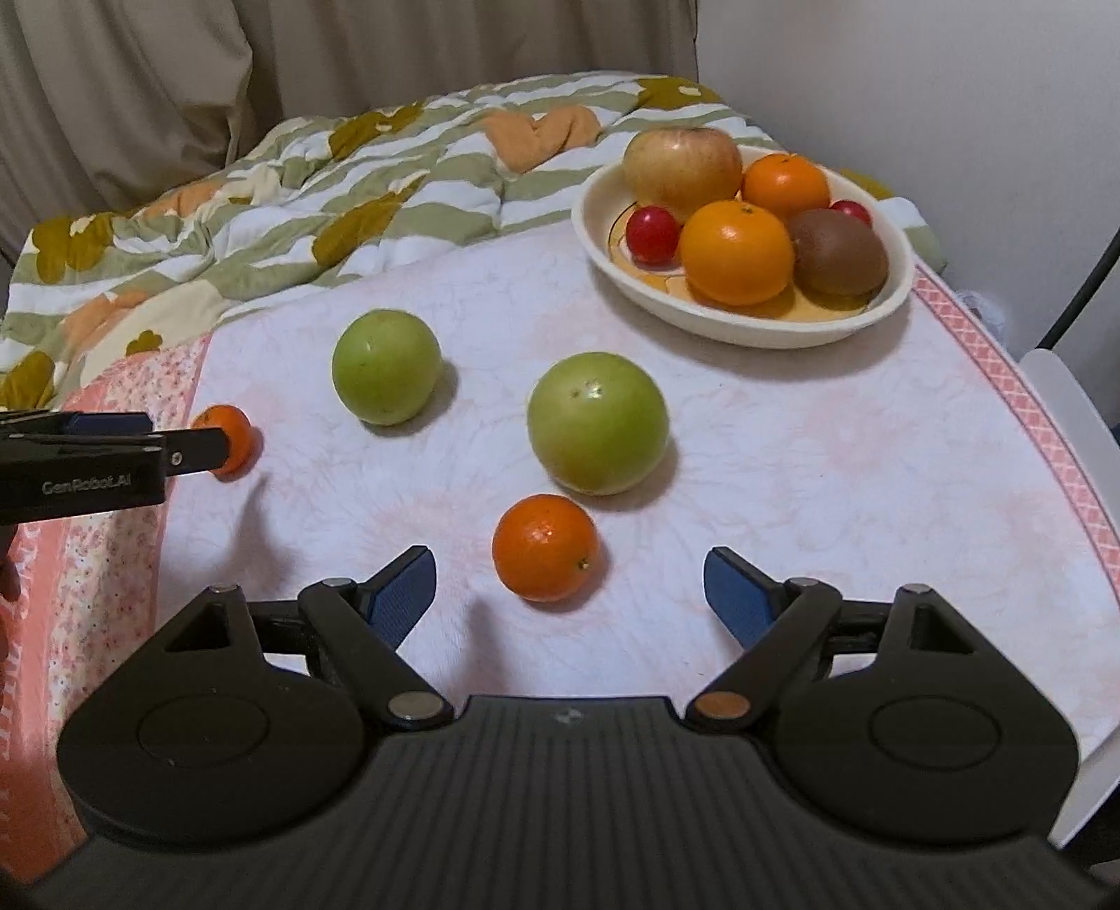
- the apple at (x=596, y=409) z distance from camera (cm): 18
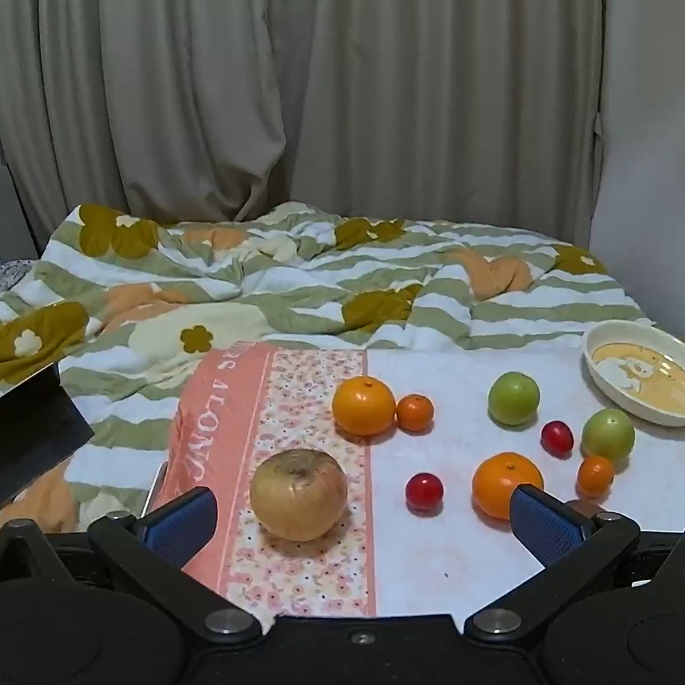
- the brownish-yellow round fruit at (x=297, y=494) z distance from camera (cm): 31
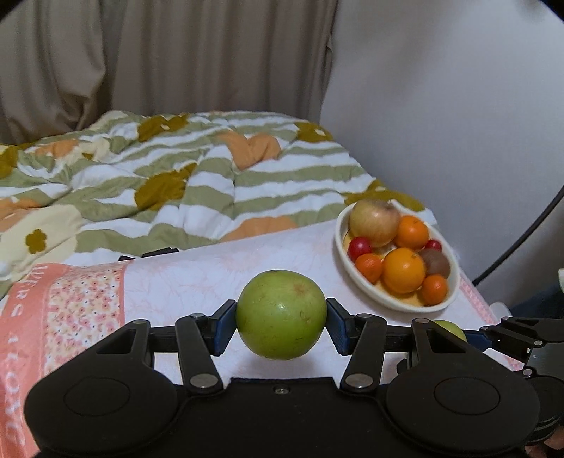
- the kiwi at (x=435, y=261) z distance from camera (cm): 31
